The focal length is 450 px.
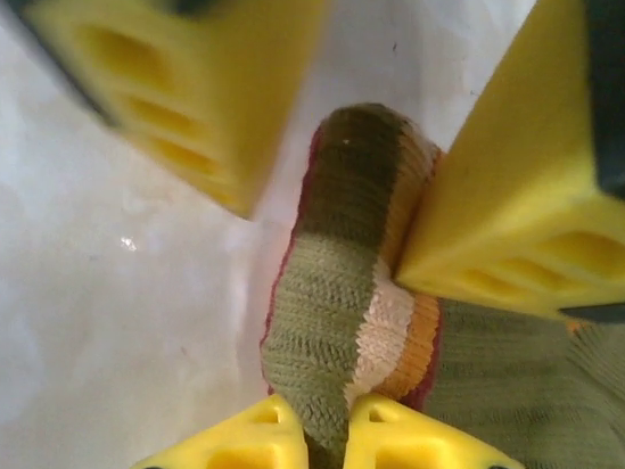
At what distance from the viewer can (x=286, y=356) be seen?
80mm

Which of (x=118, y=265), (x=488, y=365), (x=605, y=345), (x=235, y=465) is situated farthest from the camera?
(x=605, y=345)

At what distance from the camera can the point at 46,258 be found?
0.089m

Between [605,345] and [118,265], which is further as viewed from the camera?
[605,345]

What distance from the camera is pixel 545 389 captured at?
130 millimetres

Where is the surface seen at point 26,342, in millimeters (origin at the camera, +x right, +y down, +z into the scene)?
(-56, 21, 86)

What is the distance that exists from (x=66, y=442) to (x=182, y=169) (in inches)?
2.39

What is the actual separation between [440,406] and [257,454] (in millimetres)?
60

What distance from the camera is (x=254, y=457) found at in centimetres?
7.0

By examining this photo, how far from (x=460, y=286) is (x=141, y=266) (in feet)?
0.214

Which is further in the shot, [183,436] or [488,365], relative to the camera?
[488,365]

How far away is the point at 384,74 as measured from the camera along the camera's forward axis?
0.129m

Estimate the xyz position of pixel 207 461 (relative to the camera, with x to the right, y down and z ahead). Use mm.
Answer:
(-15, 32, 63)

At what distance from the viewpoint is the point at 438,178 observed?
8.6 centimetres

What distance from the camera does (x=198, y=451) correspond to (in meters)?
0.065

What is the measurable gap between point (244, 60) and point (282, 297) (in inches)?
1.94

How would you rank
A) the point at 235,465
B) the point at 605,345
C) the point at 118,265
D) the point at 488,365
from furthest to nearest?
the point at 605,345, the point at 488,365, the point at 118,265, the point at 235,465

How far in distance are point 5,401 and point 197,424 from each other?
0.037 meters

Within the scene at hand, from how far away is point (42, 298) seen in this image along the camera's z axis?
0.287 feet

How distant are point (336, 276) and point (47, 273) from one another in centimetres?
5.8

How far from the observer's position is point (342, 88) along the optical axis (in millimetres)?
122

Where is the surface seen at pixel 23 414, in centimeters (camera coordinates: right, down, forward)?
(-5.5, 3.5, 8.4)

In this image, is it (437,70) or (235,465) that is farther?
(437,70)
